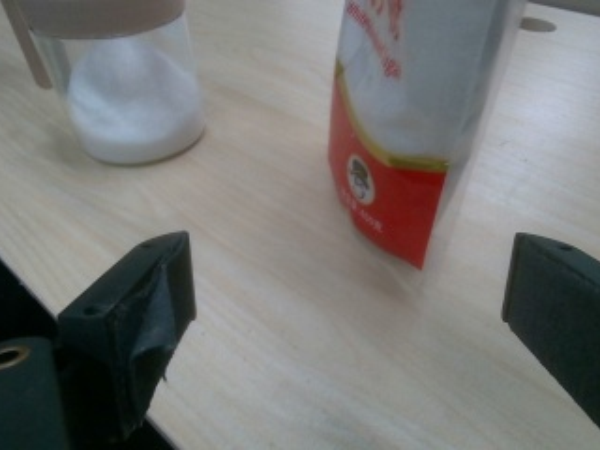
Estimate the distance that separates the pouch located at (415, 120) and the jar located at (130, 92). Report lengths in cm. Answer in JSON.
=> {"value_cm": 15.6}
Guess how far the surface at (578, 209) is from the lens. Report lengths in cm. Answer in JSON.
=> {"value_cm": 21.6}
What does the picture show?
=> A robot gripper's dark jaws are open over a light wooden surface with a red and white bag and a clear jar of white powder or granules.
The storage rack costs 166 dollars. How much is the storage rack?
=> The storage rack costs 166 dollars.
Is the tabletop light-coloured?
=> Yes, it is.
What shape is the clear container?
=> Roughly cylindrical.
